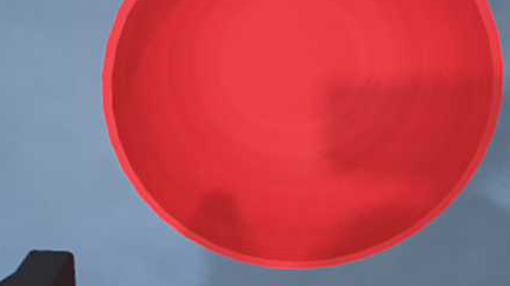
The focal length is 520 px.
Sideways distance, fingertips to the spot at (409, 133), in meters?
right by 0.049 m
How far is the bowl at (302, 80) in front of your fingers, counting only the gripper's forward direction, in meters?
around 0.118 m
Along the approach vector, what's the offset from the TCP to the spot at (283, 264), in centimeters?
around 8.0 cm
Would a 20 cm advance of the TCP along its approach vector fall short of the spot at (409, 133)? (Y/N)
N
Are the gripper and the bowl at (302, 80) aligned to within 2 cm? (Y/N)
Y
